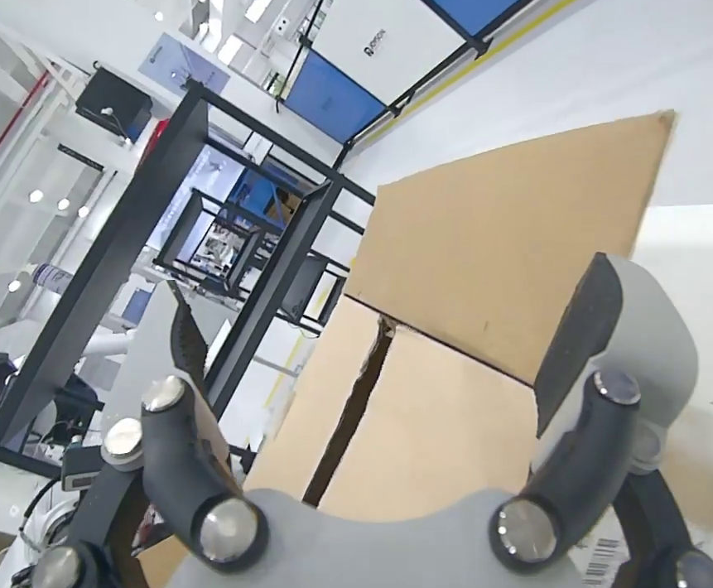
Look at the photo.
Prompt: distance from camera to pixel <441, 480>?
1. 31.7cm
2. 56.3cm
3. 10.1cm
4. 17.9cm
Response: 4

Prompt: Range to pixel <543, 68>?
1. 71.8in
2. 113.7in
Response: 1

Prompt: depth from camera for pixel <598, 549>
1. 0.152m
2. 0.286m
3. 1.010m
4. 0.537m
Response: 1

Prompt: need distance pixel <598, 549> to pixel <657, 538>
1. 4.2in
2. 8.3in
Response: 1

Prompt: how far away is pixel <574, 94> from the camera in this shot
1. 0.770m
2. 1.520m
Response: 2

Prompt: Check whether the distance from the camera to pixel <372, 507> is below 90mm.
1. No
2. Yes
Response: 1

